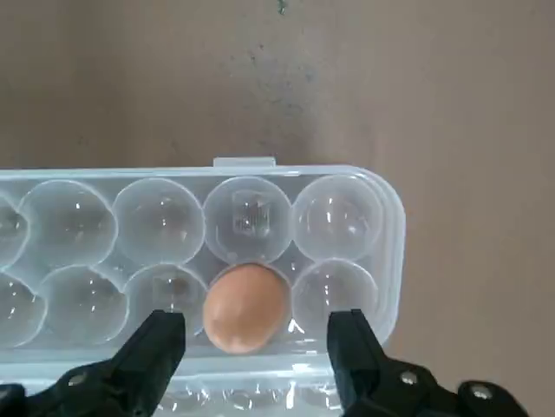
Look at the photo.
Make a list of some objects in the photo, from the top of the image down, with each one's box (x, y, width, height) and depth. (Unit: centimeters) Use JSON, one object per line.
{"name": "clear plastic egg carton", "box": [0, 158, 405, 222], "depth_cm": 18.6}
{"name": "brown egg", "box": [203, 264, 86, 90], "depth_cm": 17.2}

